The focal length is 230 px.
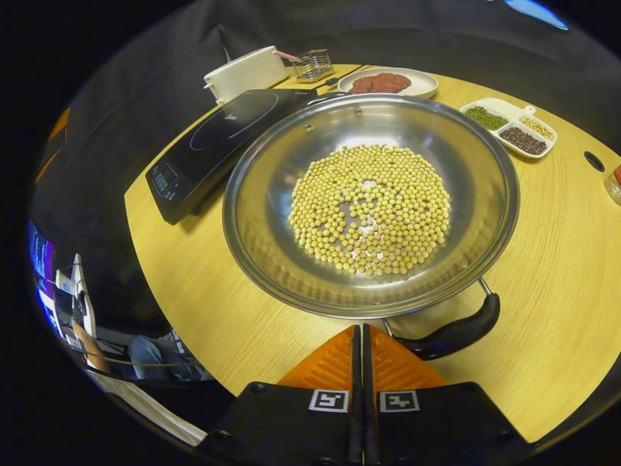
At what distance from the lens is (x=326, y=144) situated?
0.857 ft

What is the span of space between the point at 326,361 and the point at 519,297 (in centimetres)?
18.9

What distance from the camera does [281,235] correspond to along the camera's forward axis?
0.22 m

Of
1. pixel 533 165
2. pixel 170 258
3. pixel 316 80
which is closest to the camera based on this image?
pixel 533 165

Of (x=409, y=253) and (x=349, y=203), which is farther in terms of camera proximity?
(x=349, y=203)

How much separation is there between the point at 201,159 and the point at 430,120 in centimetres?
33.6

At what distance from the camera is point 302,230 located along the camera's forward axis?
228 millimetres

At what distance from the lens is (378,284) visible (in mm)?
179

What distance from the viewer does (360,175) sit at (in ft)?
0.78

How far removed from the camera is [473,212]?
159 mm

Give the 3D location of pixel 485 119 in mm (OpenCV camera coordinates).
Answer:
(263, -214, 233)

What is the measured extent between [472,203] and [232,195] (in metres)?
0.23

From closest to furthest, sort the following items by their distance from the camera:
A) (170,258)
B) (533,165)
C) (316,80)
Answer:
(533,165) → (170,258) → (316,80)

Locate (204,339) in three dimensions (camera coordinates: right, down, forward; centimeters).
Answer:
(-14.0, 14.3, 22.8)

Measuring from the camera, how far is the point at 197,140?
1.228 ft

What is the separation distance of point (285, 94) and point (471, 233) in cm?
40.7

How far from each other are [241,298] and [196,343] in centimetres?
10.4

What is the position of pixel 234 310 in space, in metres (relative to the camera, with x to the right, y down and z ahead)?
(-0.089, 0.096, 0.231)

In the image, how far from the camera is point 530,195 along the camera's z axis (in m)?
0.17

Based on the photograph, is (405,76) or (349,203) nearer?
(349,203)

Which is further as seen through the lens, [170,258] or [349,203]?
[170,258]

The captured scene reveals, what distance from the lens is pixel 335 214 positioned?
0.739 ft

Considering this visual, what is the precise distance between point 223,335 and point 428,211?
10.53 inches
